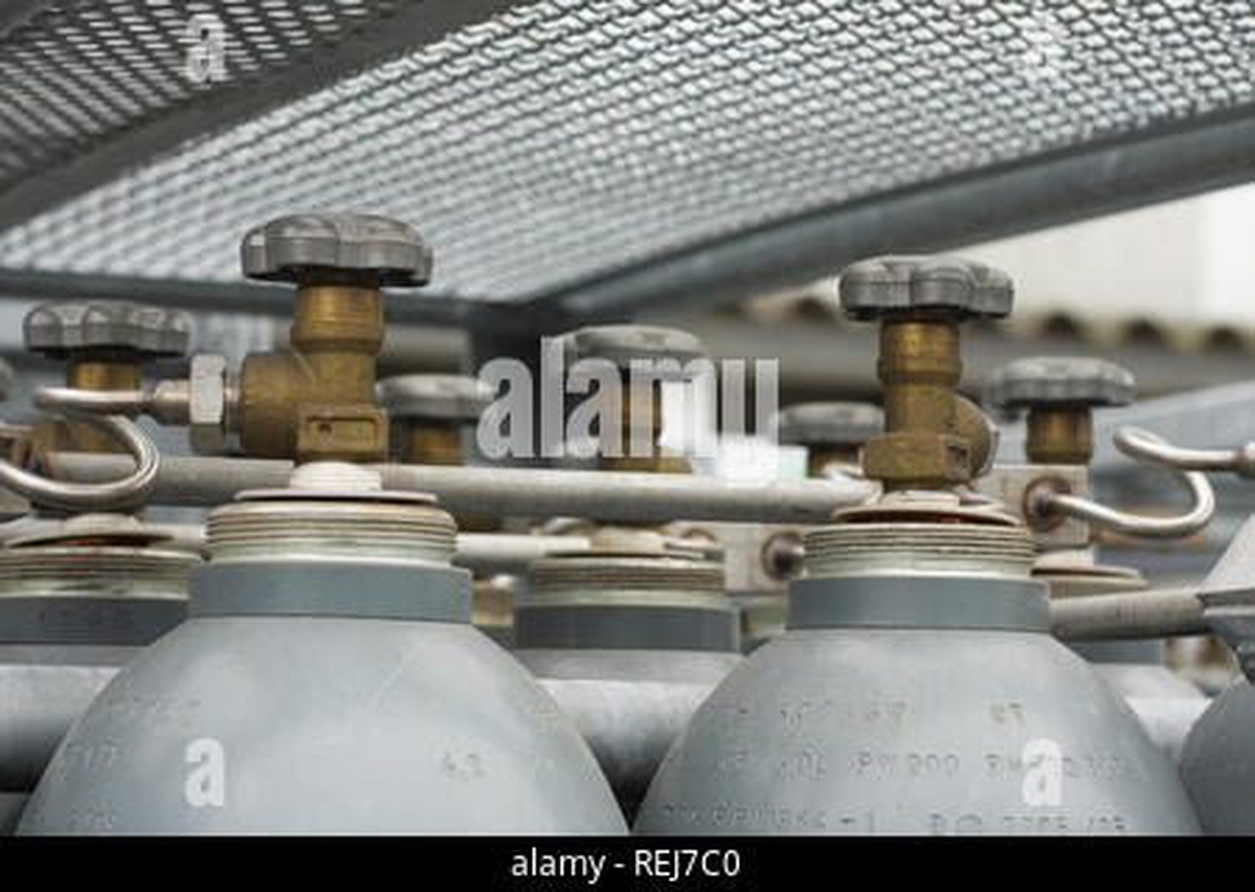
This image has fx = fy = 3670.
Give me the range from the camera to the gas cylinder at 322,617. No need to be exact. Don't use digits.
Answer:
one hundred twenty-three centimetres
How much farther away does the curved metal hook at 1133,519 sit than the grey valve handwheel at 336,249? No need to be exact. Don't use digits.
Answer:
twenty centimetres
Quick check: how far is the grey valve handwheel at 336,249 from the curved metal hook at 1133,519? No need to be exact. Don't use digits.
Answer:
thirty-nine centimetres
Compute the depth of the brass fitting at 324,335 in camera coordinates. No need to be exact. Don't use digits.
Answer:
one hundred thirty-five centimetres
